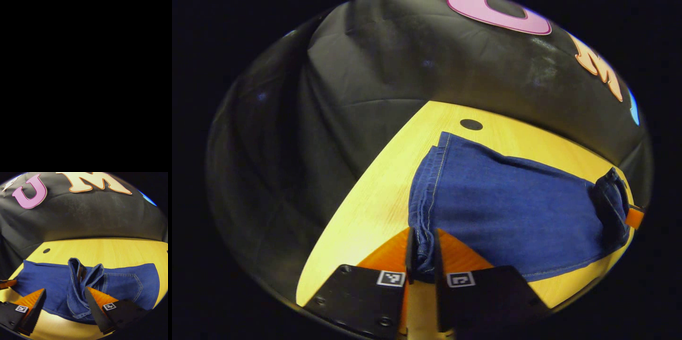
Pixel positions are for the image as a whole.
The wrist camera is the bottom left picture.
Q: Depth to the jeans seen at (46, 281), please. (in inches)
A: around 10.3 in
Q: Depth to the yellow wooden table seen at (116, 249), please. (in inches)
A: around 15.1 in
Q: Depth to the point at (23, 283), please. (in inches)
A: around 9.7 in
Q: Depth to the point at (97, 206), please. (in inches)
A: around 11.9 in
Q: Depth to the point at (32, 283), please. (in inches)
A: around 10.0 in
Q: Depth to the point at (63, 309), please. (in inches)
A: around 6.6 in
